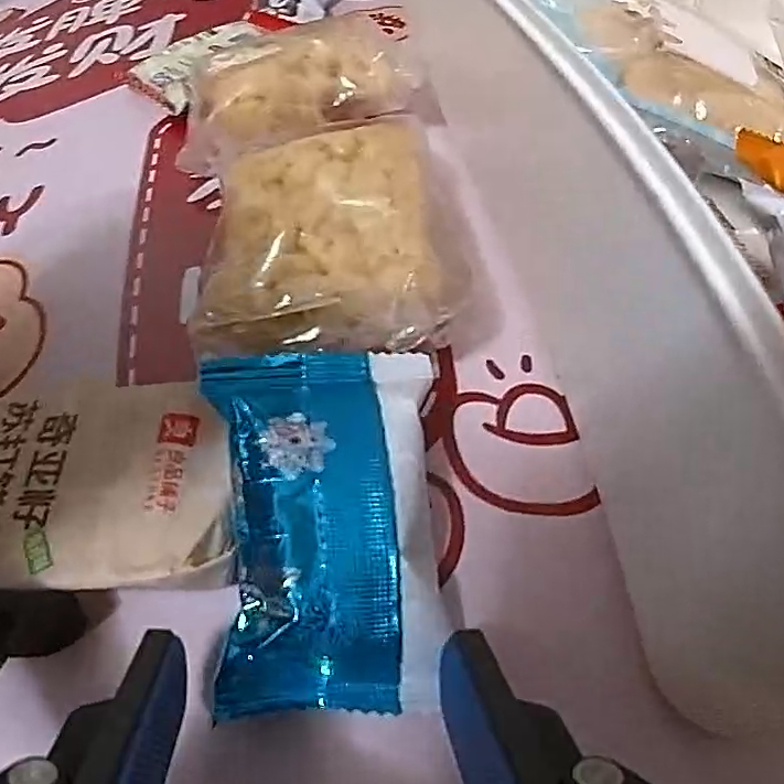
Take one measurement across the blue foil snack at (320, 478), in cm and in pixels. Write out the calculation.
Actual size ≈ 7.1 cm
Edges: (316, 352), (329, 708)
Size in pixels = sqrt((329 - 316)^2 + (708 - 352)^2) = 356 px
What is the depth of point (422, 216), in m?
0.158
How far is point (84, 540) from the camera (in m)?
0.143
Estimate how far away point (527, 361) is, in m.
0.168
